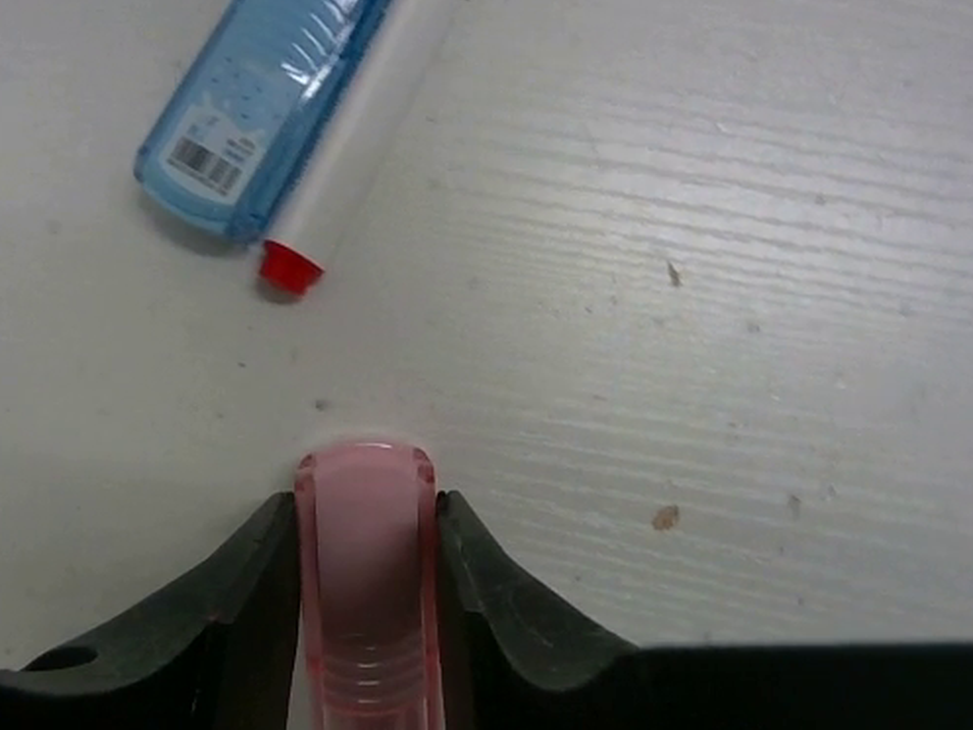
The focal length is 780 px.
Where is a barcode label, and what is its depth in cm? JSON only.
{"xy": [195, 159], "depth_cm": 14.1}
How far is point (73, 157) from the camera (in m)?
0.157
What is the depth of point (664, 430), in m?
0.153
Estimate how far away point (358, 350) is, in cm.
15.4
